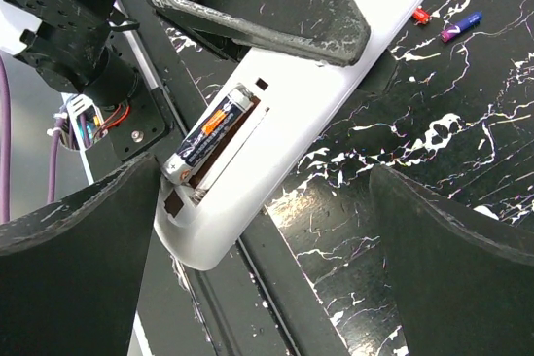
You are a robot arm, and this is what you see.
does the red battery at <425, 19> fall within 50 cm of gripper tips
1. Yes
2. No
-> 1. Yes
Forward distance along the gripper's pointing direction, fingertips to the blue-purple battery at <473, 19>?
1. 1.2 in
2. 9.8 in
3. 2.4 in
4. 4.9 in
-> 2. 9.8 in
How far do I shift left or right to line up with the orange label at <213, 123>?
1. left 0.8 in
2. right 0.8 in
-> 1. left 0.8 in
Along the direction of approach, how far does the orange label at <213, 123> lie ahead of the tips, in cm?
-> 1.1 cm.
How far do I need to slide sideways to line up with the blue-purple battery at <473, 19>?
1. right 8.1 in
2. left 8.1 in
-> 1. right 8.1 in
